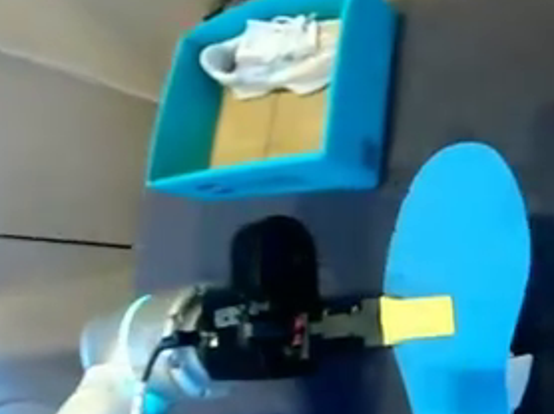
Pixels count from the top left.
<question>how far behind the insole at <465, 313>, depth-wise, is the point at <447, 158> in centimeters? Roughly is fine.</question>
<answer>4 cm.</answer>
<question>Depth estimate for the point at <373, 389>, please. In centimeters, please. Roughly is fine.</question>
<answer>52 cm.</answer>
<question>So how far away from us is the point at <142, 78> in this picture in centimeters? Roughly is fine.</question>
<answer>186 cm.</answer>
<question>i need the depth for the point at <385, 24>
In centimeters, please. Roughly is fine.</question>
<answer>59 cm.</answer>
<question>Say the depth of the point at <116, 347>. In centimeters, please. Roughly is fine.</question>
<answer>35 cm.</answer>
